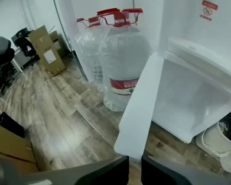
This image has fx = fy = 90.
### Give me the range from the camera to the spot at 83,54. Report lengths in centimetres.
60

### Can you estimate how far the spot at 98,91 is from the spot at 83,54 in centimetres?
32

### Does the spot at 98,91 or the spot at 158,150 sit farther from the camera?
spot at 98,91

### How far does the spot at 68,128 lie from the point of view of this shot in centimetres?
60

